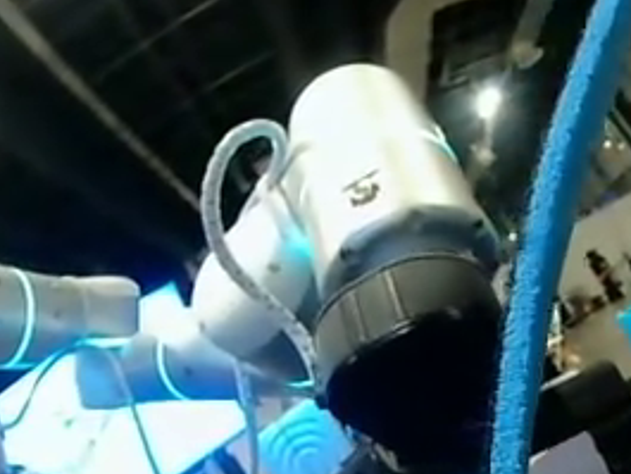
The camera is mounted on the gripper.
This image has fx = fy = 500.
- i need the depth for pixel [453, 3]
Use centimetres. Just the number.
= 562
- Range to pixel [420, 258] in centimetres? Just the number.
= 17
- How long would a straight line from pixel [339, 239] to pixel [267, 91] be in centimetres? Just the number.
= 598
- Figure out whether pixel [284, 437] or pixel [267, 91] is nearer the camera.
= pixel [284, 437]
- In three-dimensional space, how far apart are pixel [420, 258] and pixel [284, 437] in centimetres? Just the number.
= 312
